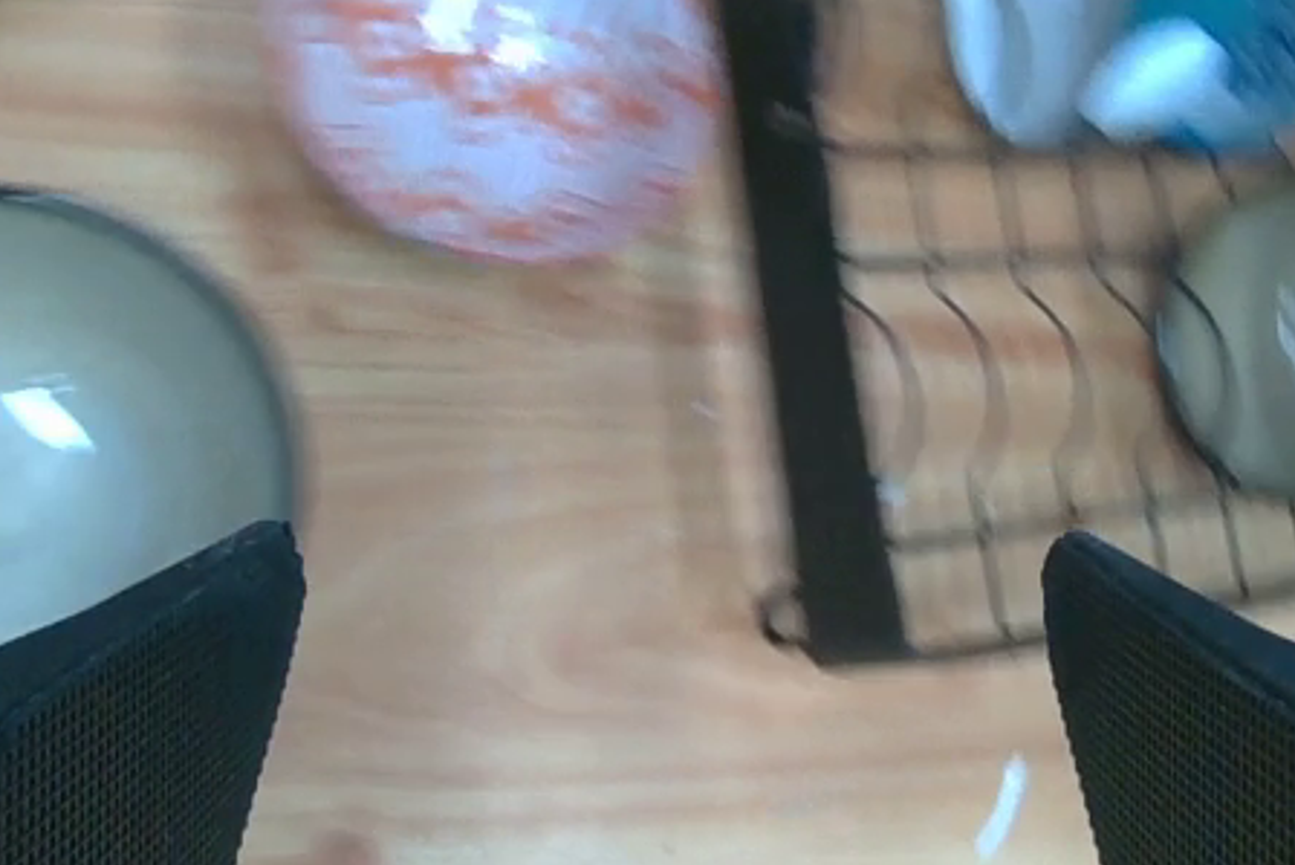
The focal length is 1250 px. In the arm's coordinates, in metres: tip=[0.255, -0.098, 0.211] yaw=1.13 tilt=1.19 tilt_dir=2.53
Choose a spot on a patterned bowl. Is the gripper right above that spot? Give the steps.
Patterned bowl: pixel (492, 59)
Spot straight below the gripper: (358, 652)
Gap right in the image ≈ 0.015 m
Gap up in the image ≈ 0.158 m
Image right, in the arm's axes = (cos(yaw), sin(yaw)) = (cos(1.13), sin(1.13)) = (0.427, 0.904)
Image up, in the arm's axes = (-sin(yaw), cos(yaw)) = (-0.904, 0.427)
Move = gap right · image right + gap up · image up = 0.015 · (0.427, 0.904) + 0.158 · (-0.904, 0.427) = (-0.136, 0.081) m
Target = tip + move = (0.255, -0.098) + (-0.136, 0.081) = (0.119, -0.017) m
Length of the move = √((-0.136)² + 0.081²) = 0.158 m
Lined up (within 0.02 m)? 0.158 ≥ 0.02, so no
